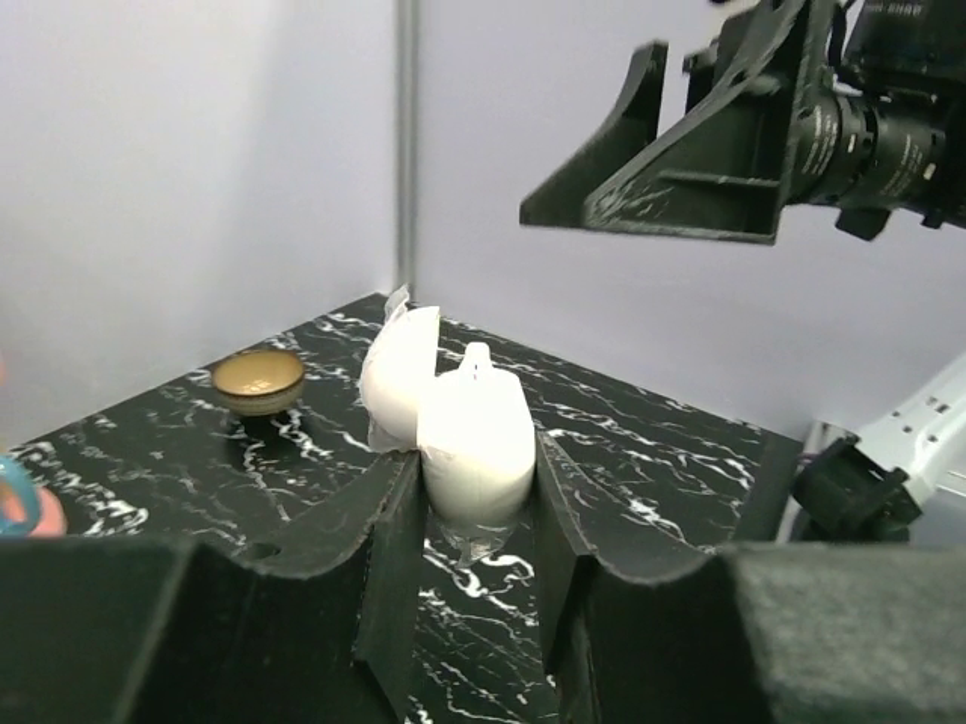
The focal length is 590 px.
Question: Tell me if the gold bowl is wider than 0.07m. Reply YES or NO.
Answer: YES.

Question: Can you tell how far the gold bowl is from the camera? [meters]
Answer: 0.732

